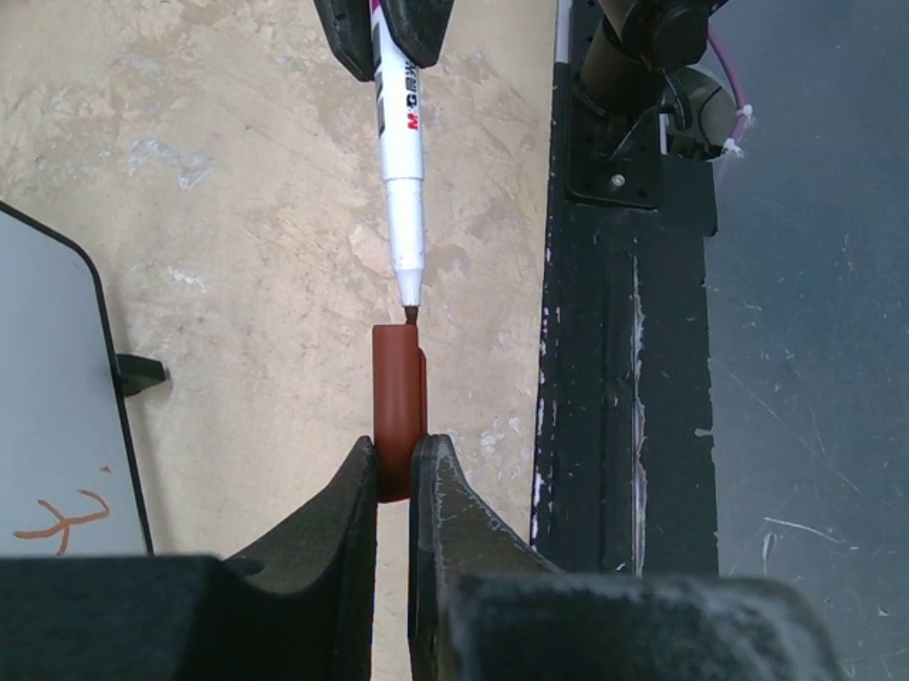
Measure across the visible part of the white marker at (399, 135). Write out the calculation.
Real span: about 5.9 cm
Edge pixels: (394, 43), (410, 306)
Span in the image = sqrt((410 - 394)^2 + (306 - 43)^2) = 263 px
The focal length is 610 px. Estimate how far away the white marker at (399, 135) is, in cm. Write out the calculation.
Depth = focal length * real span / span in the image = 610 * 5.9 / 263 = 13.7 cm
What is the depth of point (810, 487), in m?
0.376
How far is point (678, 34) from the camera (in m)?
0.367
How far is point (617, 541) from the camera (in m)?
0.352
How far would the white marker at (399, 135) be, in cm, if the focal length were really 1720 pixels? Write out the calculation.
Depth = focal length * real span / span in the image = 1720 * 5.9 / 263 = 38.6 cm
